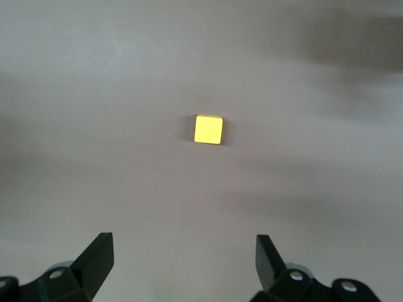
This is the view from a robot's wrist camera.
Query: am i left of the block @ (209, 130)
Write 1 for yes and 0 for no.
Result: 1
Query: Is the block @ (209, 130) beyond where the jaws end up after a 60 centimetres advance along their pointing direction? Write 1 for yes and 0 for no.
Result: 0
